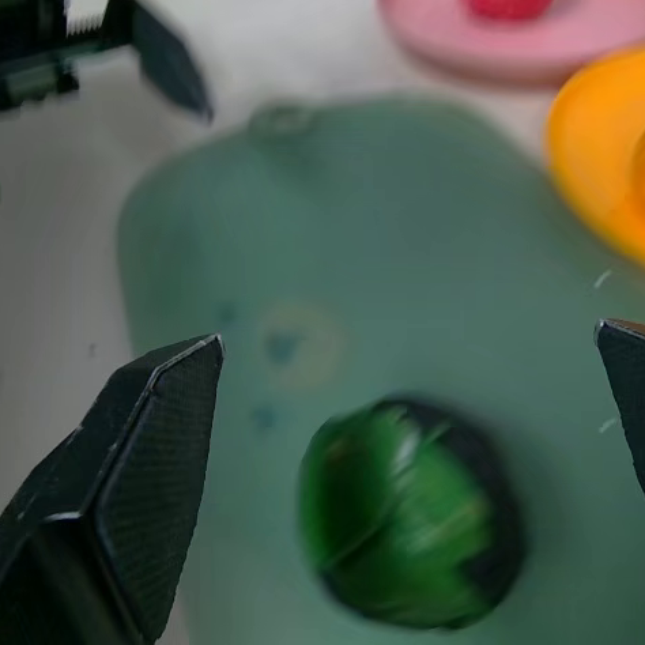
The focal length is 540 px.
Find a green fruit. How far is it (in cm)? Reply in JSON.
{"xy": [411, 515], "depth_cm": 11.7}
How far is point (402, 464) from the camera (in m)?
0.123
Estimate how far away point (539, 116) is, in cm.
30.9
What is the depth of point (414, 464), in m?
0.123
